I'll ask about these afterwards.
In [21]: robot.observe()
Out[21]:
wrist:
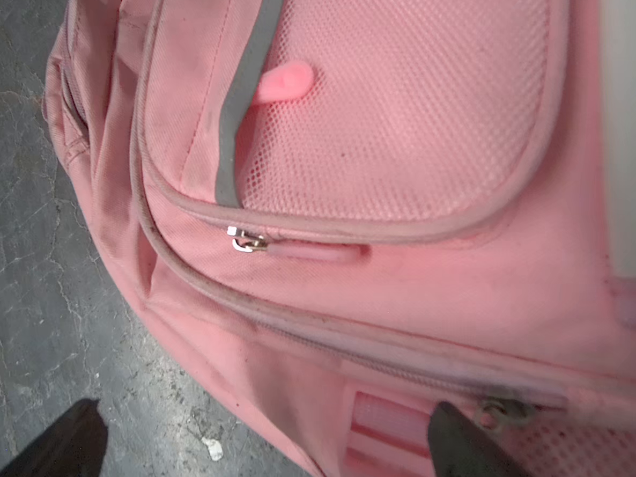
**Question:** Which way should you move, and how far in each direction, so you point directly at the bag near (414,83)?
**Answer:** 4.7 cm right and 7.0 cm up should do it.

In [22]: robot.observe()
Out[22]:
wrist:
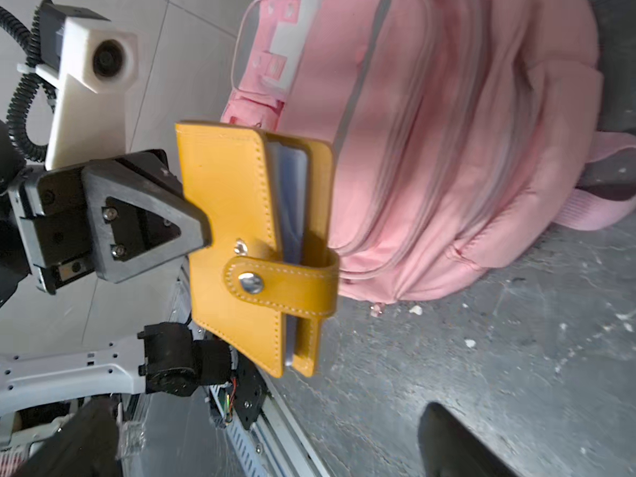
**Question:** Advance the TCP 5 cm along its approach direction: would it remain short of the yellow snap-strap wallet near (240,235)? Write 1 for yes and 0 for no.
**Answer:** 1

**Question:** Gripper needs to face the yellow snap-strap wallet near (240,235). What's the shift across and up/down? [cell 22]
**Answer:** Go 1.1 cm left and 0.8 cm up.

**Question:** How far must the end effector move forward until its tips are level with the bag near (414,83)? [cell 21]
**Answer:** That'd be 5.6 cm.

